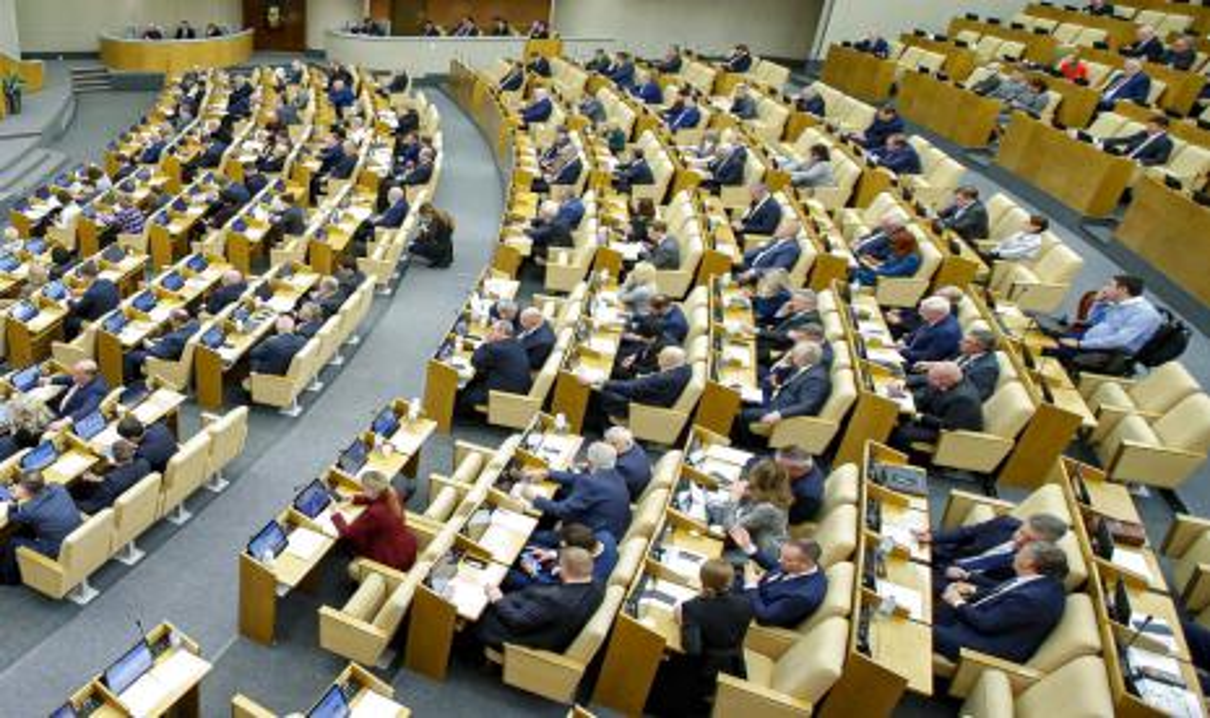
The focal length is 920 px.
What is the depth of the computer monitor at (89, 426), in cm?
702.5
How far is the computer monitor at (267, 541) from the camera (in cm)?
568.9
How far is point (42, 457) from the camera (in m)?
6.688
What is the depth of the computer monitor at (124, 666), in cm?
468.4
